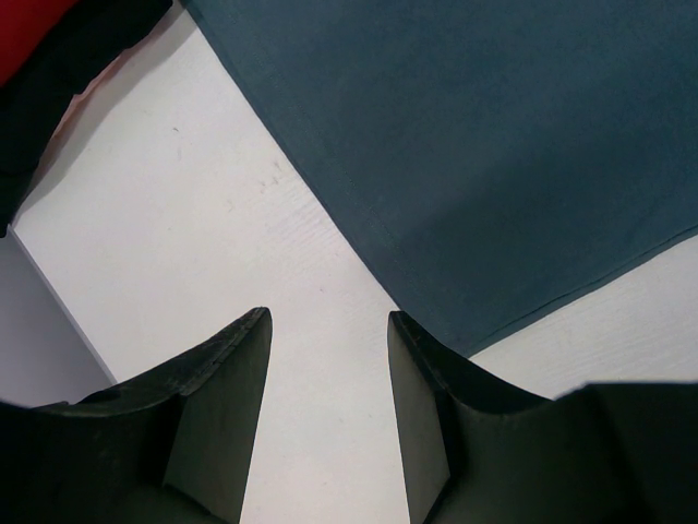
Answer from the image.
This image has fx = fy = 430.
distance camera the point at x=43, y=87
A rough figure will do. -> 26 centimeters
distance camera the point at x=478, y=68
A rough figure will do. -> 24 centimeters
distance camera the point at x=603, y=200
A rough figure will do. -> 24 centimeters
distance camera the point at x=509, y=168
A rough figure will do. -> 24 centimeters
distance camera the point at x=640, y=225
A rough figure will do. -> 23 centimeters
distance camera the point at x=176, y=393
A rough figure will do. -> 8 centimeters
